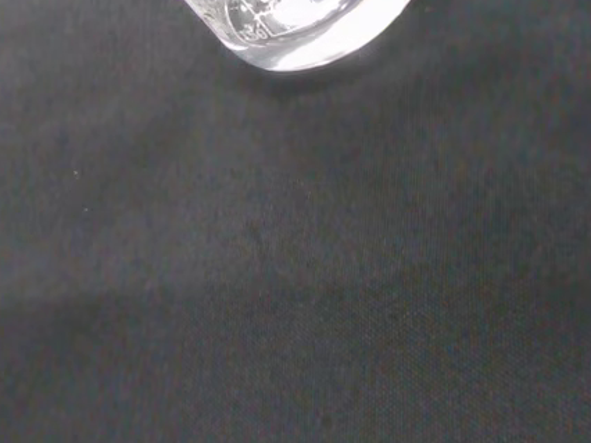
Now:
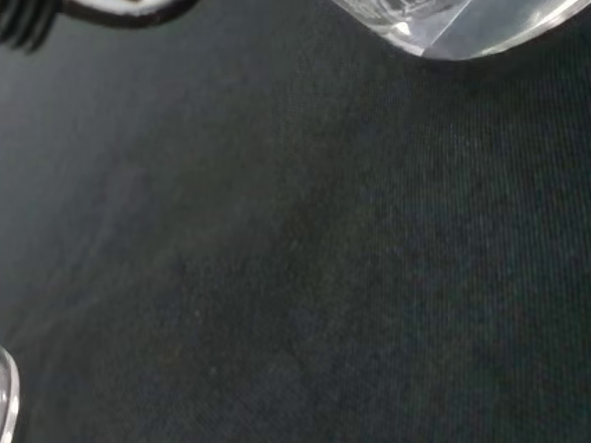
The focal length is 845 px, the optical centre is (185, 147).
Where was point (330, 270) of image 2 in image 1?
[173, 164]
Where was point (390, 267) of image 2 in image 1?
[210, 171]
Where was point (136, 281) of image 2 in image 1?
[23, 139]
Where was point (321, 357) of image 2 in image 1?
[161, 214]
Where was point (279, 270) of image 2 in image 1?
[138, 156]
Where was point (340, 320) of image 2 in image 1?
[176, 195]
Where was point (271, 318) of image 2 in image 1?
[130, 185]
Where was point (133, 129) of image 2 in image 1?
[19, 16]
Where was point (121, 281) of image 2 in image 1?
[9, 136]
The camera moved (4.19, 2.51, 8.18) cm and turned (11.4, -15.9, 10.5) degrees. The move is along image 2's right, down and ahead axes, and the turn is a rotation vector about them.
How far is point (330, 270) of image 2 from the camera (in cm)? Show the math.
Same point in image 1: (173, 164)
Lens distortion: small
With the camera's turn undone = (173, 164) rotated by (-11.4, 15.9, -10.5) degrees = (435, 319)
Parallax in x = 435 - 330 = 105 px
Pixels from centre = 435 - 185 = 250 px
Depth = (focal length * move right - pixels from centre * move ahead) / parallax = (845 * 4.19 - 250 * 8.18) / 105 = (3540.55 - 2045) / 105 = 1495.55 / 105 = 14.2 cm
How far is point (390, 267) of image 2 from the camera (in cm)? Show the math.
Same point in image 1: (210, 171)
Lens distortion: small
With the camera's turn undone = (210, 171) rotated by (-11.4, 15.9, -10.5) degrees = (477, 320)
Parallax in x = 477 - 390 = 87 px
Pixels from centre = 477 - 185 = 292 px
Depth = (focal length * move right - pixels from centre * move ahead) / parallax = (845 * 4.19 - 292 * 8.18) / 87 = (3540.55 - 2388.56) / 87 = 1151.99 / 87 = 13.2 cm
